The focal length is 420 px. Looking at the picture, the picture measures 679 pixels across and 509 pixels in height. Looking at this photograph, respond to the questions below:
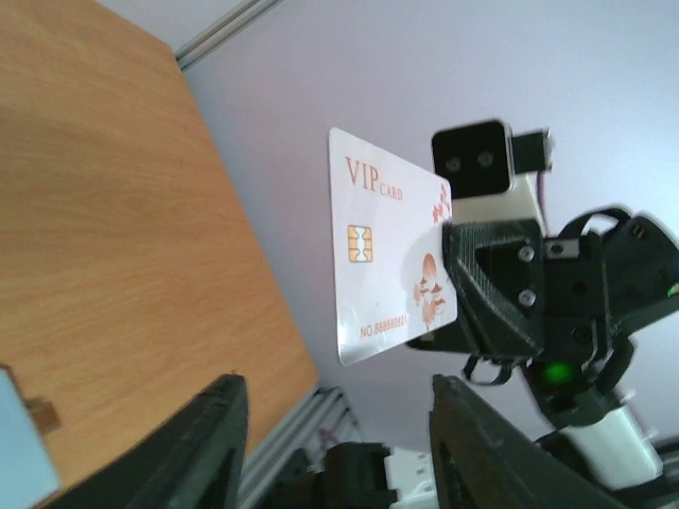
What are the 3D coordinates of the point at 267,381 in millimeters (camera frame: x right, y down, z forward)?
(-100, 190, 606)

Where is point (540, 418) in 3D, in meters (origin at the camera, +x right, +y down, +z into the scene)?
(0.351, 0.287, 0.708)

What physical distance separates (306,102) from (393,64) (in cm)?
17.1

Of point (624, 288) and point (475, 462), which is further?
point (624, 288)

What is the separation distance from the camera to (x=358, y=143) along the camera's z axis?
104mm

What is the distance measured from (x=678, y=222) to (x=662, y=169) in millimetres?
84

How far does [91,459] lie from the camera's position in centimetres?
33.7

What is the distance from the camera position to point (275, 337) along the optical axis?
678 mm

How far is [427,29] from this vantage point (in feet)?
2.319

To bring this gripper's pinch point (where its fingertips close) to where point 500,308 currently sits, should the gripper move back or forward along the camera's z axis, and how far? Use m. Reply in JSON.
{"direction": "forward", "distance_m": 0.073}

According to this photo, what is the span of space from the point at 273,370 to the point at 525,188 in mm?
498

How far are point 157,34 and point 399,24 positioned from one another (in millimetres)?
445

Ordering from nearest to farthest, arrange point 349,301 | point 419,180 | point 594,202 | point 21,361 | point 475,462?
point 475,462 < point 349,301 < point 419,180 < point 21,361 < point 594,202

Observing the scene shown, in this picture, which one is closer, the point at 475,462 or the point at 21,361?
the point at 475,462

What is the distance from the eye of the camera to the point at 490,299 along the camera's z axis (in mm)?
164

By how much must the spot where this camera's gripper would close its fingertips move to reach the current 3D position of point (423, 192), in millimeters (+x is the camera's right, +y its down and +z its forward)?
(29, -54, 44)

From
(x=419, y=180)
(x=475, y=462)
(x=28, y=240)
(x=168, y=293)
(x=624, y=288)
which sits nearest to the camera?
(x=475, y=462)

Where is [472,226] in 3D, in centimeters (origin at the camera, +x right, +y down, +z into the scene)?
(5.2, -1.0, 15.9)

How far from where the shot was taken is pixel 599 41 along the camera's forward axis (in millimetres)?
635

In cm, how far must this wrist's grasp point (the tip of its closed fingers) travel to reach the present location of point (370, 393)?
73.6

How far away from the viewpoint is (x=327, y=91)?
76.4 centimetres

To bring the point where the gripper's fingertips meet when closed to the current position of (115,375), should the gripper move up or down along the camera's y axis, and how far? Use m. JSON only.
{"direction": "down", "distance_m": 0.084}

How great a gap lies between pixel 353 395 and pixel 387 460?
345 millimetres

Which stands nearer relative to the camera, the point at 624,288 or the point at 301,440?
the point at 624,288

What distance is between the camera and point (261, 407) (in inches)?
22.25

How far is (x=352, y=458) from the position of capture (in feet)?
1.472
